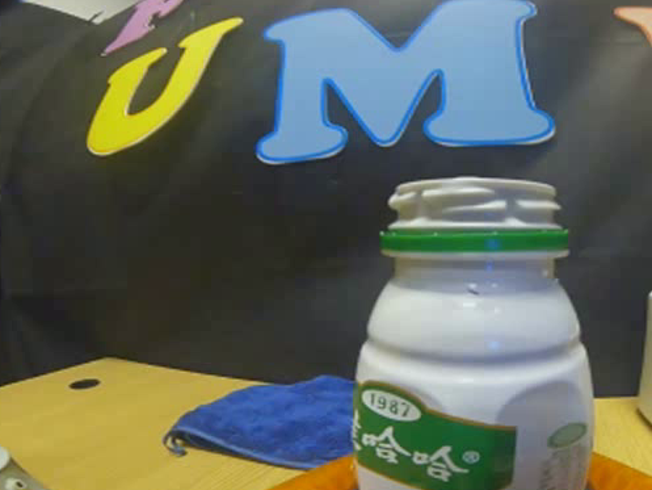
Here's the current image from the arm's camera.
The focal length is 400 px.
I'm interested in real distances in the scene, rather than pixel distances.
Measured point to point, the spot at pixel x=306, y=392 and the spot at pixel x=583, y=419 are 15in apart.
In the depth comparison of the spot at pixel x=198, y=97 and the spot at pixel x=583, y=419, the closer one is the spot at pixel x=583, y=419.
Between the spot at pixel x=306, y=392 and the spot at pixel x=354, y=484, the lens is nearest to the spot at pixel x=354, y=484.
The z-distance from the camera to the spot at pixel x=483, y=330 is 3in.
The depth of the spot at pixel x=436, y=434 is 3in.
